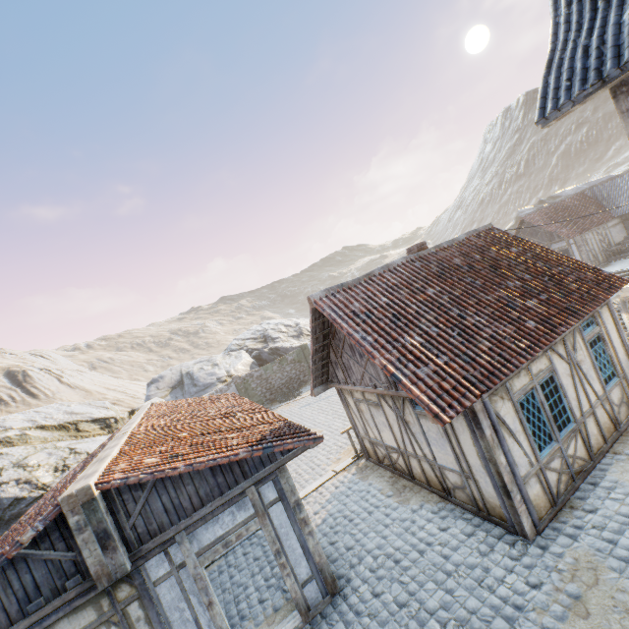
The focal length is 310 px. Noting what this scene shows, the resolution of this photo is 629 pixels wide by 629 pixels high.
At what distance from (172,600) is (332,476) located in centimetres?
641

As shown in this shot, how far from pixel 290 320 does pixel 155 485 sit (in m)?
35.3

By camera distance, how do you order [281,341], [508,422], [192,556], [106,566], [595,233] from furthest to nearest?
[281,341] > [595,233] > [508,422] > [192,556] > [106,566]

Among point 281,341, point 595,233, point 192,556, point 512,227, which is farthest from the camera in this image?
point 512,227

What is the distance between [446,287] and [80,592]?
31.6 ft

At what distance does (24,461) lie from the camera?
589 inches

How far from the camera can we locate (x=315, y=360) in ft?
32.3

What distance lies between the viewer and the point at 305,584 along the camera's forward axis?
6.38 metres

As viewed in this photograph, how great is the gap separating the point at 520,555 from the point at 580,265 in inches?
314

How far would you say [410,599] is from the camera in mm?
5906

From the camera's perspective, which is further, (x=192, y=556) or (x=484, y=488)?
(x=484, y=488)

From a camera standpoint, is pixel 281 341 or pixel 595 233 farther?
pixel 281 341

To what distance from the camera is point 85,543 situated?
4.93m

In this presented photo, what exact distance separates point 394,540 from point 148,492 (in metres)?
5.56

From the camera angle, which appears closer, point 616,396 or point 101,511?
point 101,511

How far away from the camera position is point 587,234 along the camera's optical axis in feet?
80.9

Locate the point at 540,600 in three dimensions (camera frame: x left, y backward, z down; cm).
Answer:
(-361, -504, 459)

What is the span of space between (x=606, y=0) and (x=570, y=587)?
29.4ft

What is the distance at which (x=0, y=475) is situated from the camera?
13.9m

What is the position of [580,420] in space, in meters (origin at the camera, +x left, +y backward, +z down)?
(-5.98, -7.08, 2.38)

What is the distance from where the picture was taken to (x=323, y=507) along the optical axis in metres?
9.63

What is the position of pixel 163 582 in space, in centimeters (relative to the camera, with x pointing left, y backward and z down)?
(263, -549, 467)

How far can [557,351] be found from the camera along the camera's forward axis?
712cm
